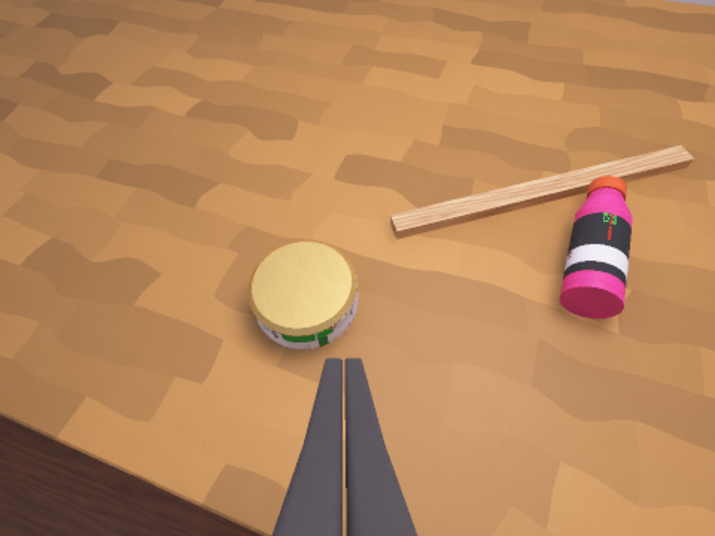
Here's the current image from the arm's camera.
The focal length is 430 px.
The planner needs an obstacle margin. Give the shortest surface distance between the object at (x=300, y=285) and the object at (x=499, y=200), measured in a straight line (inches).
2.3
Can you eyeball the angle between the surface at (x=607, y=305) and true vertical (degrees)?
0
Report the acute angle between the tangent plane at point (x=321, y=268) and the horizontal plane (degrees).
0
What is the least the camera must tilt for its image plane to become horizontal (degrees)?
33
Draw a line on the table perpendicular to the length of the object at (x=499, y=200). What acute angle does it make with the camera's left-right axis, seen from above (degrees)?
77
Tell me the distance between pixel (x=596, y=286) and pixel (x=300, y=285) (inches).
8.5
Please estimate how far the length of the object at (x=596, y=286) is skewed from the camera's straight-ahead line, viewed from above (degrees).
25
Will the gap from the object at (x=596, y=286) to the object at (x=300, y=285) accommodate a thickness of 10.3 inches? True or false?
False.
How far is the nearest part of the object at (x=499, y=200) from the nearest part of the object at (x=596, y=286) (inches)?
0.3
